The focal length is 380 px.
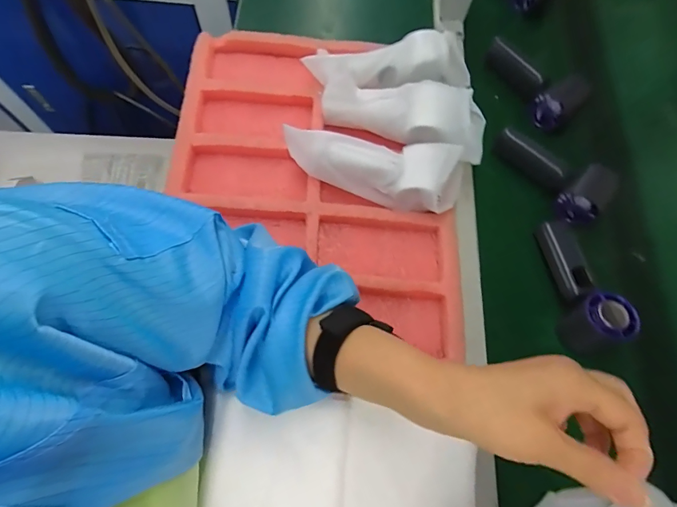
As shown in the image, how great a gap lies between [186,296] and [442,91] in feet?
1.19

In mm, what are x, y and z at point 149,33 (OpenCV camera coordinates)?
(-363, -423, 727)

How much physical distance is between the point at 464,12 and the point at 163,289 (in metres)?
0.58

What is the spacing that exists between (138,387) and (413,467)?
9.95 inches

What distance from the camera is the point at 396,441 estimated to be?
350 millimetres

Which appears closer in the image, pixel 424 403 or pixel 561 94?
pixel 424 403

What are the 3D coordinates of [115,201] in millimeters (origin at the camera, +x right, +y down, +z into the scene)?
(-146, -34, 248)

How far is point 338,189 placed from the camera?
44.4 cm

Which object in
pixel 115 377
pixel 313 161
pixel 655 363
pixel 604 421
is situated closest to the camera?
pixel 115 377

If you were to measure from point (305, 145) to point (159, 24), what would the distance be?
0.53m

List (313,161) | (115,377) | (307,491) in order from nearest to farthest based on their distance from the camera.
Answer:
1. (115,377)
2. (307,491)
3. (313,161)

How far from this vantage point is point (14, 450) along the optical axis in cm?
14.5

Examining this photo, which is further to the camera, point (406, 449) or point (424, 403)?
point (406, 449)

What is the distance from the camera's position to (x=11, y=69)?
803 millimetres

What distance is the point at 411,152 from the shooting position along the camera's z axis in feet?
1.41

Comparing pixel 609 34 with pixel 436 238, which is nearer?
pixel 436 238

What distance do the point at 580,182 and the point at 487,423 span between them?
0.36 meters

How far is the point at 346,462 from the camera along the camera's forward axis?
1.141ft

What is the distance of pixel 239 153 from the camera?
1.503 feet

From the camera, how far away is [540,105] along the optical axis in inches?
20.35

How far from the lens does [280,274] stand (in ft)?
0.99

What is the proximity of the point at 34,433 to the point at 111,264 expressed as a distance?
0.09 meters

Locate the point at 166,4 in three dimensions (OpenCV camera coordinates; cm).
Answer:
(-30.4, -44.1, 67.1)
